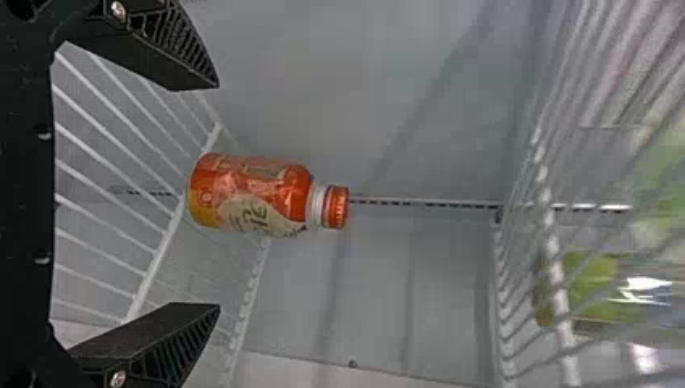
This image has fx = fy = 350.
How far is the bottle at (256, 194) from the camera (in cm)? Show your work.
Actual span ≈ 12.8 cm
Edges: (190, 186), (348, 207)
Apparent span = √((348 - 190)² + (207 - 186)²) = 159 px
Depth = focal length × actual span / apparent span = 350 × 12.8 / 159 = 28.2 cm
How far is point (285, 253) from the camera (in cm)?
45.8
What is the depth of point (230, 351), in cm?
38.8
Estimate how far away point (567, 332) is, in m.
0.194
